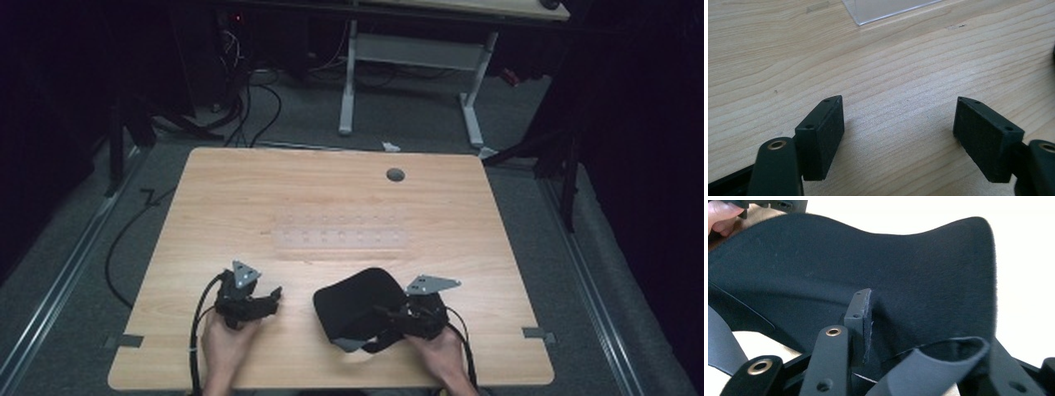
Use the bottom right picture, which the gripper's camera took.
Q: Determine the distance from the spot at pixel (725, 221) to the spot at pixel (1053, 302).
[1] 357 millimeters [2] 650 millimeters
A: [1]
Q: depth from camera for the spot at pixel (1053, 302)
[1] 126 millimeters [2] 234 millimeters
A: [1]
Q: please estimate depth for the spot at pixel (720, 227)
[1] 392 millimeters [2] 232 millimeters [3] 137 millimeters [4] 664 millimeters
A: [2]
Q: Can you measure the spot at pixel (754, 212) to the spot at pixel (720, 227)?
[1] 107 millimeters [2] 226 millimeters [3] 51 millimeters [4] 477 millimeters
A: [3]
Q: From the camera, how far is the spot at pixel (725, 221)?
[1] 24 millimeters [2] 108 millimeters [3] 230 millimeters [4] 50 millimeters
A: [3]
